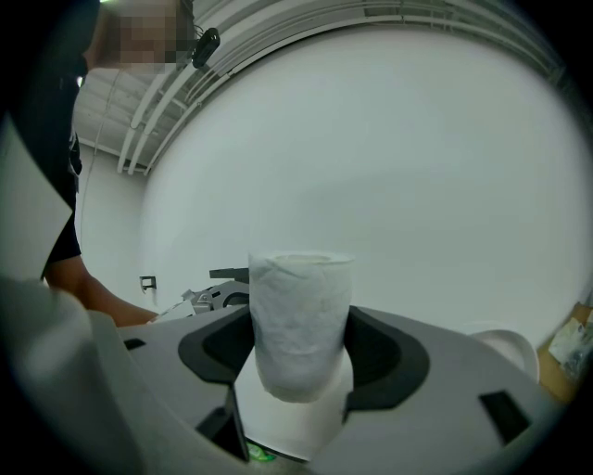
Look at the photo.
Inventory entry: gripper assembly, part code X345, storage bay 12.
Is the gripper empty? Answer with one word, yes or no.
No

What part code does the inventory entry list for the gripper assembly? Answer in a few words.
Part code X345

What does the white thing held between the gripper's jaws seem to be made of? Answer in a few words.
Soft white paper

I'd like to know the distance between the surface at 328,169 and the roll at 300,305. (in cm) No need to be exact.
33cm

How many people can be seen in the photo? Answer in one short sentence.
There is one person in view.

